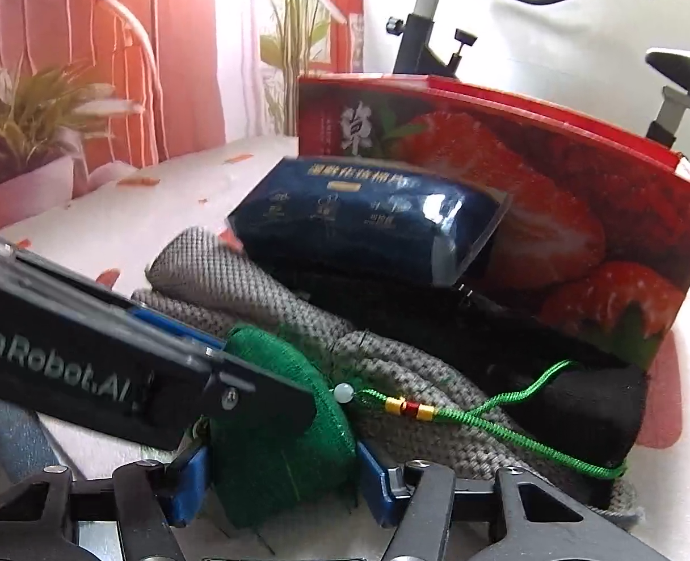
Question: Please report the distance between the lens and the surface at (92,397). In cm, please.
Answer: About 6.6 centimetres from the camera.

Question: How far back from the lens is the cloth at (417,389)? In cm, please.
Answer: It's about 15.1 centimetres away.

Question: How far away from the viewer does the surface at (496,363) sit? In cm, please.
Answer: It's 17.0 centimetres away.

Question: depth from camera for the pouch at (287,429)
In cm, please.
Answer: It's roughly 12.6 centimetres from the lens.

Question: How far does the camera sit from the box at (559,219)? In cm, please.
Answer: Depth: 22.5 centimetres.

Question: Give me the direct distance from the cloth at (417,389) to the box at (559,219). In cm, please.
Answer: About 14.7 centimetres.

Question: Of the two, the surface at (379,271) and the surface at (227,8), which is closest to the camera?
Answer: The surface at (379,271) is closer to the camera.

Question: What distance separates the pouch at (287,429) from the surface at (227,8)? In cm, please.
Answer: Best guess: 64.9 centimetres.

